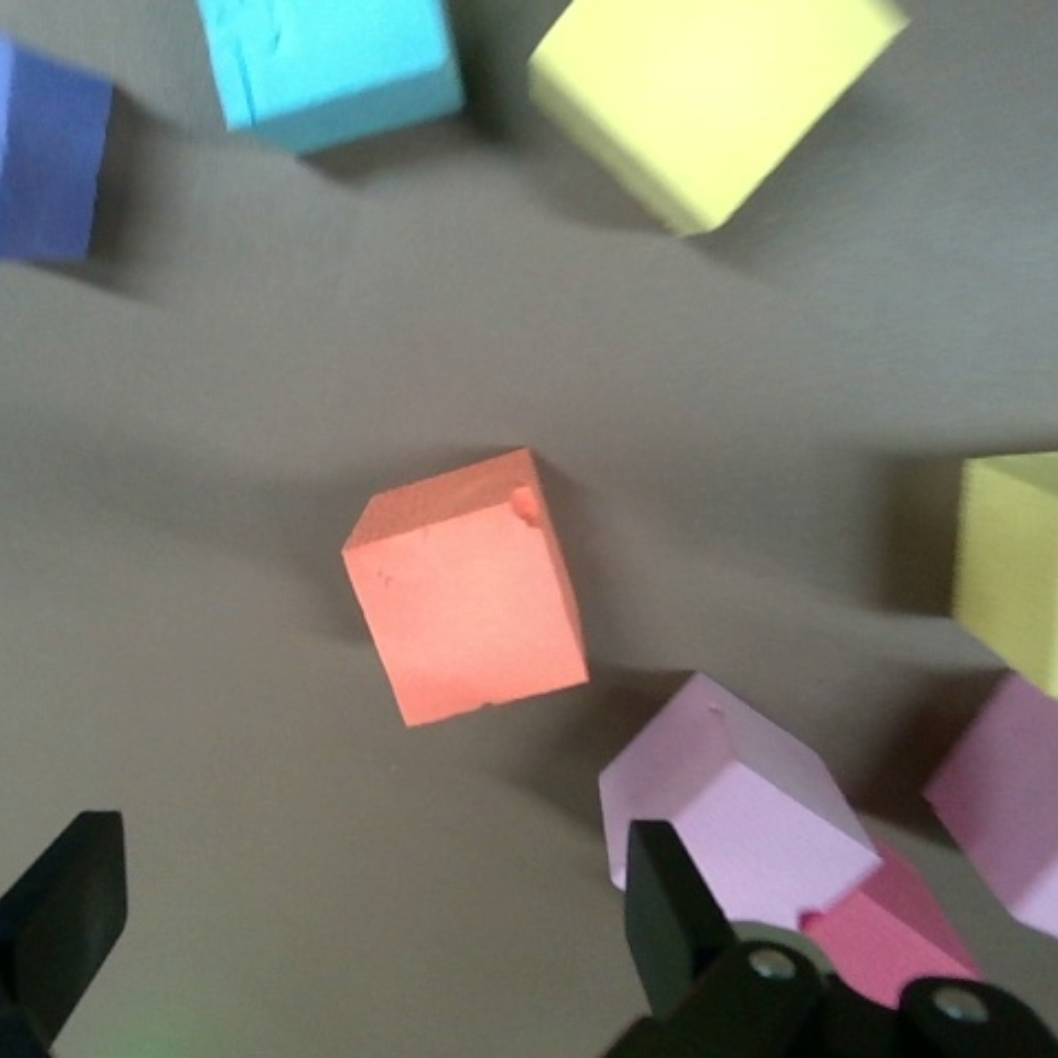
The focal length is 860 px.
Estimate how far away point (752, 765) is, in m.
0.269
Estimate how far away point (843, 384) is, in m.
0.284
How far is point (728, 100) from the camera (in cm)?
20.8
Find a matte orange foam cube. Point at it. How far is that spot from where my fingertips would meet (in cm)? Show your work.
Where the fingertips would meet: pixel (376, 861), depth ≈ 16.4 cm
Matte orange foam cube: pixel (468, 583), depth ≈ 25.3 cm
Forward = object depth − fingertip depth = 25.3 − 16.4 = 8.9 cm
Right of the fingertips ≈ 2.2 cm
Down from the fingertips ≈ -4.9 cm
Total distance = √(forward² + right² + down²) = √(8.9² + 2.2² + (-4.9)²) = 10.4 cm
